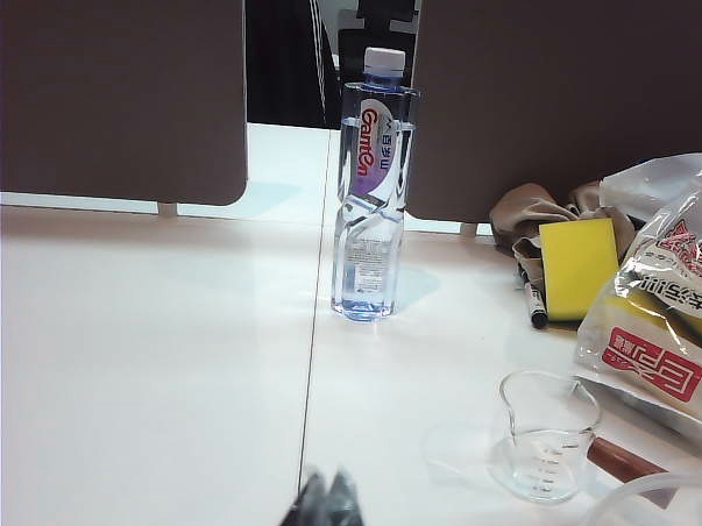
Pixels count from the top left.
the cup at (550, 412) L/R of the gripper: right
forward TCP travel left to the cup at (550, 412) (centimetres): 22.7
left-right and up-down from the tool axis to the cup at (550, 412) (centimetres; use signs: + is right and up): 13.2, -21.2
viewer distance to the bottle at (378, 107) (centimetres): 41.0
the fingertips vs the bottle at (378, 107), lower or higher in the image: lower
